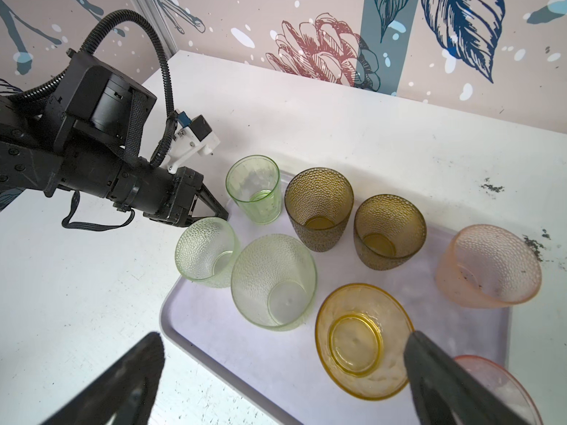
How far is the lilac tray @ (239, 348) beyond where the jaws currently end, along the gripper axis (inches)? Around 5.2 in forward.
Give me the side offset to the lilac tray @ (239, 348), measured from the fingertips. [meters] Maybe 0.053 m to the left.
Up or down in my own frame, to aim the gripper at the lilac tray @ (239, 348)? It's down.
